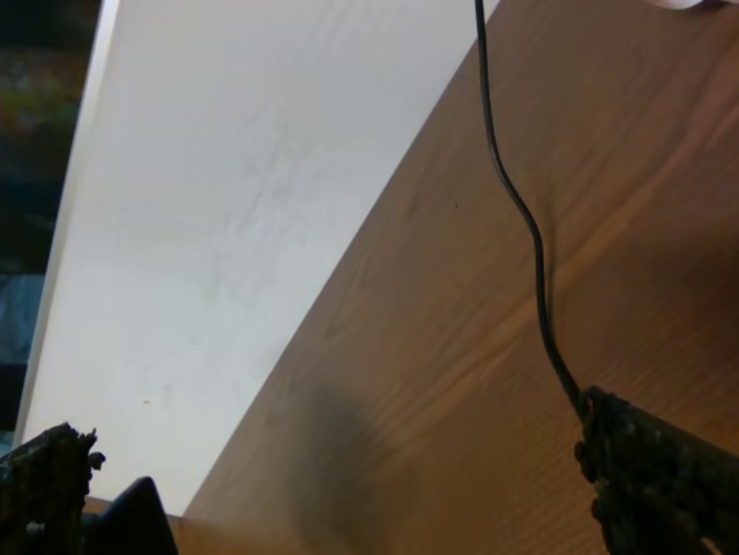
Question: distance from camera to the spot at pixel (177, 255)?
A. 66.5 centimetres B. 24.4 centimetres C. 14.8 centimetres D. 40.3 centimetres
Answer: A

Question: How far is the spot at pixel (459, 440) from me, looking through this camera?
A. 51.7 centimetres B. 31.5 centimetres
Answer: B

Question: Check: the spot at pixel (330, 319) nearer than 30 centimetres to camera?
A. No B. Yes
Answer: A

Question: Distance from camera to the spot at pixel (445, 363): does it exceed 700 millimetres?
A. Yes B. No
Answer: B

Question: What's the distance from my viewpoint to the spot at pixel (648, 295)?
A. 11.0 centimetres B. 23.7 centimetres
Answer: B

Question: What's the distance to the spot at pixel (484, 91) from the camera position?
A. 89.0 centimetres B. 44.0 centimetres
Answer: B

